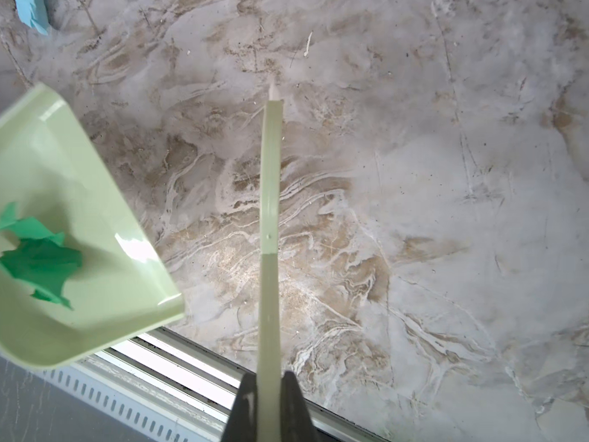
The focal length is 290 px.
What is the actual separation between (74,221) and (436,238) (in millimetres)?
286

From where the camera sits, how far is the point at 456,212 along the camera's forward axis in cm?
27.4

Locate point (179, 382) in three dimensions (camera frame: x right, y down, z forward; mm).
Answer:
(-137, 179, 328)

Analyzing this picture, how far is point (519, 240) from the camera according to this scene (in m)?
0.28

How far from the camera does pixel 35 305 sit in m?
0.18

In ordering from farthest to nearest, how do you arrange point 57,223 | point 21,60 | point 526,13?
point 21,60 → point 526,13 → point 57,223

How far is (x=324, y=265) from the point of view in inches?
11.44

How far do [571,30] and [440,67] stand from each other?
0.309 feet

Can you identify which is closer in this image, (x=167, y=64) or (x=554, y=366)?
(x=167, y=64)

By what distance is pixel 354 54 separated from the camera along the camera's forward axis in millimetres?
256

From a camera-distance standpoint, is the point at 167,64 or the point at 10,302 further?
the point at 167,64

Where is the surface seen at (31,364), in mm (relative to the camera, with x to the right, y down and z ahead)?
(-161, 82, 161)

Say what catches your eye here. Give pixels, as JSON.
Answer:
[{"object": "pale green brush", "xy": [271, 191]}]

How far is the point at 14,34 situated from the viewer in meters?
0.27

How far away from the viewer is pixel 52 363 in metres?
0.16

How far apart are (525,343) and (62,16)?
0.53 meters

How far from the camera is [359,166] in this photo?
0.891 feet

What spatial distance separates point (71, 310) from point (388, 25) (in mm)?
313
